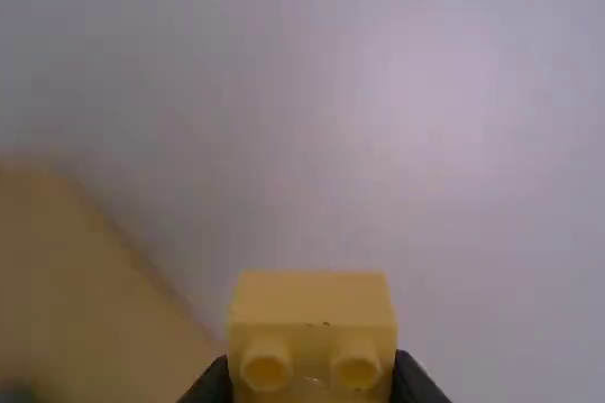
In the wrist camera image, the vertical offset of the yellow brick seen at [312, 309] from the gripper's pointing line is 2 cm up.
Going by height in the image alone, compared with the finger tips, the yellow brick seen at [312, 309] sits higher.
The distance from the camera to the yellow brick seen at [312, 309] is 8 cm.
